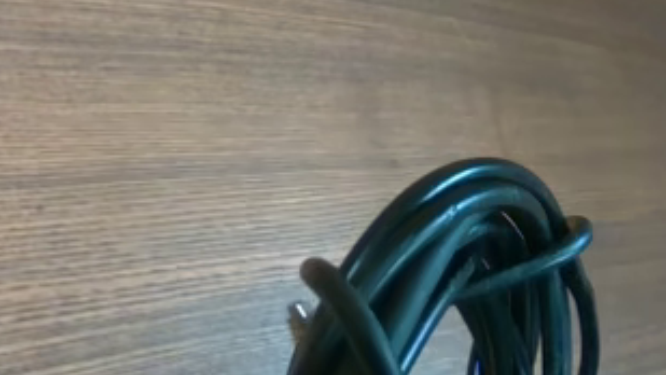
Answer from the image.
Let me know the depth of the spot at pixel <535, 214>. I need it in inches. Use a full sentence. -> From the lens, the spot at pixel <535, 214> is about 4.3 in away.
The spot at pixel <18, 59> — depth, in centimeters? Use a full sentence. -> The spot at pixel <18, 59> lies at roughly 27.5 cm from the camera.
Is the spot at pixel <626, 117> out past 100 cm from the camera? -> No.
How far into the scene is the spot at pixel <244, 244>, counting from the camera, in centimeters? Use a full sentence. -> From where the picture was taken, the spot at pixel <244, 244> is about 30.8 cm away.
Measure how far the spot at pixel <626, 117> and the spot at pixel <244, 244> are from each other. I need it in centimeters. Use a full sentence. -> The actual distance between the spot at pixel <626, 117> and the spot at pixel <244, 244> is close to 36.0 cm.
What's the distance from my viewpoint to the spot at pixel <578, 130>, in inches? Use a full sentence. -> Along the camera's viewing axis, the spot at pixel <578, 130> is 19.6 in out.
